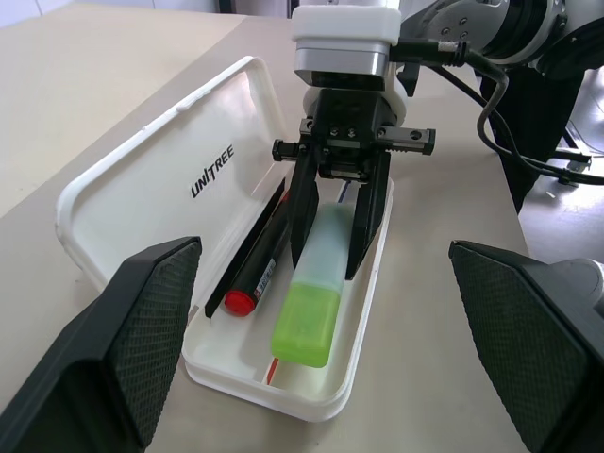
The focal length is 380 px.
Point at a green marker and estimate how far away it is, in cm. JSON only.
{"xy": [303, 335], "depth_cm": 16.5}
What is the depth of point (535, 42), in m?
0.273
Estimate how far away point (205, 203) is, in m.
0.212
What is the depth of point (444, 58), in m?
0.162
